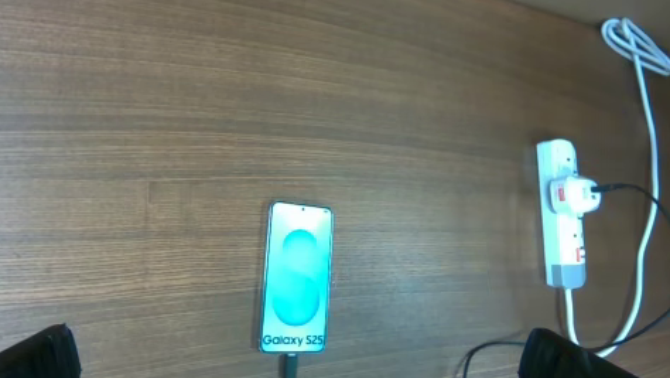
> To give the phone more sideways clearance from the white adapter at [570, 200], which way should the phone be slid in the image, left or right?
left
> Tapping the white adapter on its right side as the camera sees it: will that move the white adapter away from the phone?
no
